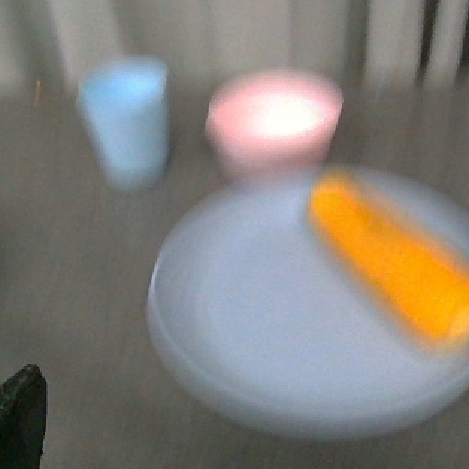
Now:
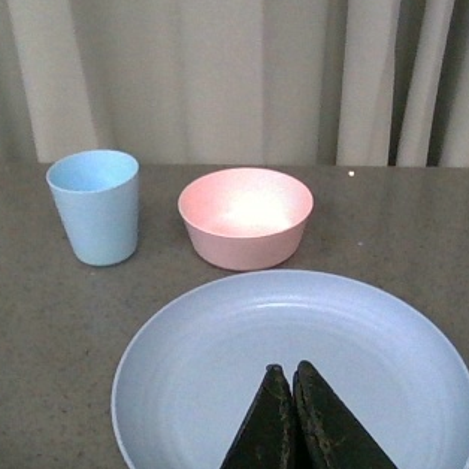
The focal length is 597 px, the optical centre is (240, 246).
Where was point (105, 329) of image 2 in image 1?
[142, 234]
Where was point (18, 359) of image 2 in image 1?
[62, 262]
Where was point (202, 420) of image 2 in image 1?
[236, 312]
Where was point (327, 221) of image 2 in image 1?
[356, 129]
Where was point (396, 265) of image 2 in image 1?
[424, 168]
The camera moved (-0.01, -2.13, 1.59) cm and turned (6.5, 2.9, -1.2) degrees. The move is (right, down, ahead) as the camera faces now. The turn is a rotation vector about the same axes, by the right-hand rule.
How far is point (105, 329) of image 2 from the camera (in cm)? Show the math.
In image 1: (142, 234)
Lens distortion: small
Corrected for the turn = (142, 234) rotated by (-6.5, -2.9, 1.2) degrees = (110, 300)
Shift in y = 300 − 329 = -29 px
Pixels from centre = 300 − 246 = 54 px
Depth = (focal length × move down − pixels from centre × move ahead) / shift = (597 × (-2.13) − 54 × 1.59) / (-29) = (-1271.61 − 85.86) / (-29) = -1357.47 / (-29) = 46.8 cm
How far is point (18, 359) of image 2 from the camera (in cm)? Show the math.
In image 1: (62, 262)
Lens distortion: small
Corrected for the turn = (62, 262) rotated by (-6.5, -2.9, 1.2) degrees = (26, 327)
Shift in y = 327 − 359 = -32 px
Pixels from centre = 327 − 246 = 81 px
Depth = (focal length × move down − pixels from centre × move ahead) / shift = (597 × (-2.13) − 81 × 1.59) / (-32) = (-1271.61 − 128.79) / (-32) = -1400.4 / (-32) = 43.8 cm
